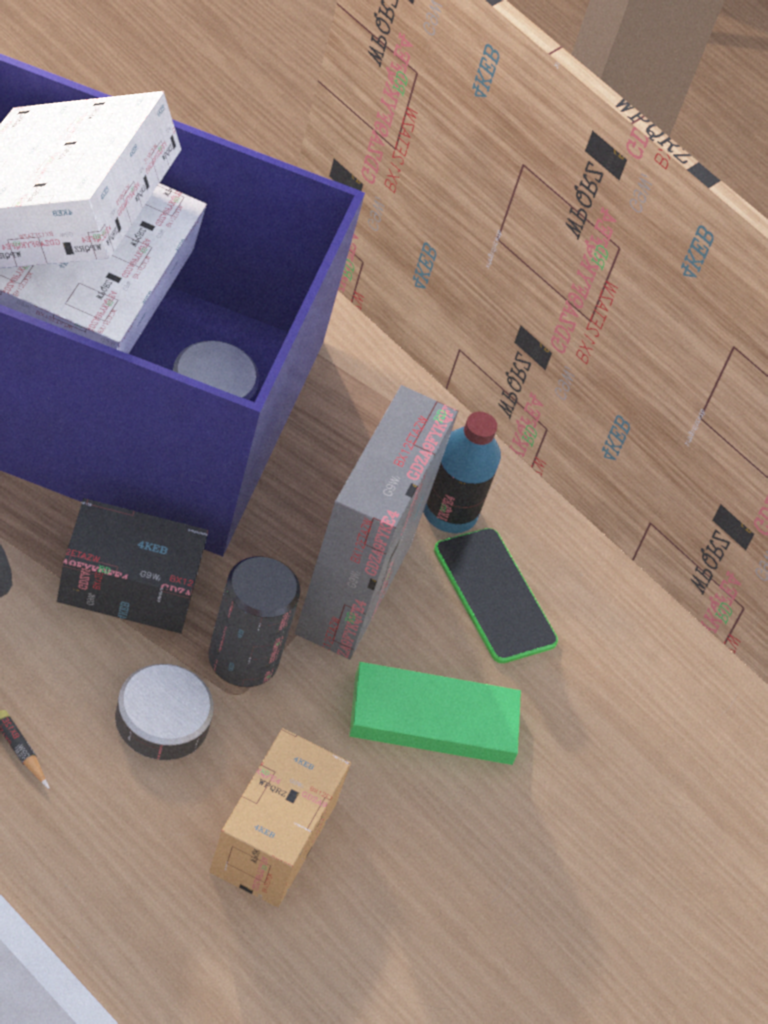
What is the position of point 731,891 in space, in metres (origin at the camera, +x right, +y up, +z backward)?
(0.314, -0.343, -2.310)

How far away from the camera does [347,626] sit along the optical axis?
7.682 ft

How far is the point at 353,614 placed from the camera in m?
2.325

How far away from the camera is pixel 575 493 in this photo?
300.1cm

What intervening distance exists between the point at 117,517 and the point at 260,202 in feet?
1.166

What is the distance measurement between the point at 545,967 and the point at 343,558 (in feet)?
1.310

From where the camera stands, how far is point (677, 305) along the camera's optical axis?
2714mm

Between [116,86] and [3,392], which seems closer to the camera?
[3,392]

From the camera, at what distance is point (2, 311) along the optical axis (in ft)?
7.406

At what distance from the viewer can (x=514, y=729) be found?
234.2cm

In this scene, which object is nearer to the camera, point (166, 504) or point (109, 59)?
point (166, 504)

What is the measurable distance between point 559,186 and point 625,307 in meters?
0.149

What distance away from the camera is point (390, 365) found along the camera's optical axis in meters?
2.606

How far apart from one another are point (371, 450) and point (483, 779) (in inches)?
12.68

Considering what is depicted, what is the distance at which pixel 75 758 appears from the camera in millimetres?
2257

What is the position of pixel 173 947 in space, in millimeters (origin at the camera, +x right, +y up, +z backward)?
(-178, -369, -2166)
